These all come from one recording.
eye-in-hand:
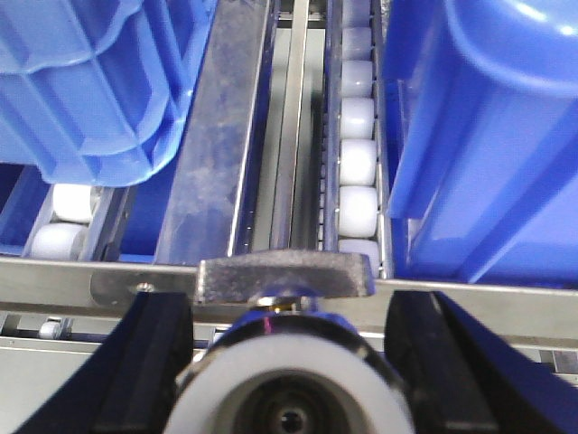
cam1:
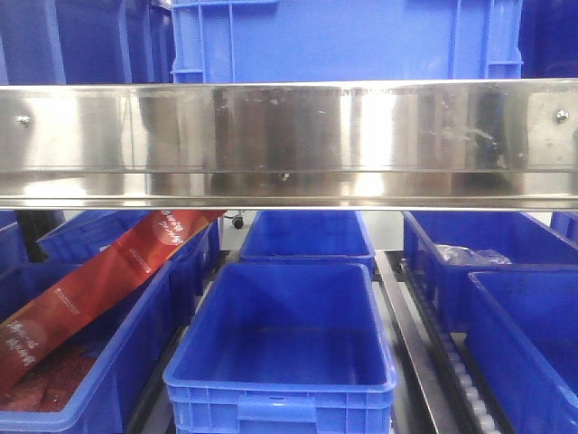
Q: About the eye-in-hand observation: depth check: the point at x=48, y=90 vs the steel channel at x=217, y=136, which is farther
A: The steel channel at x=217, y=136
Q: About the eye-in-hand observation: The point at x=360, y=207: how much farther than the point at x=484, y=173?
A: 0.077 metres
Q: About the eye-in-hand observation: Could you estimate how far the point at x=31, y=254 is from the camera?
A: 0.241 metres
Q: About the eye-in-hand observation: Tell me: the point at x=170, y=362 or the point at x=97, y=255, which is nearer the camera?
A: The point at x=170, y=362
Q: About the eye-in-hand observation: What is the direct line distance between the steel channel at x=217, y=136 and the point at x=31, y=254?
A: 0.118 metres
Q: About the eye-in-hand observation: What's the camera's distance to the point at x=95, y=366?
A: 0.084 metres
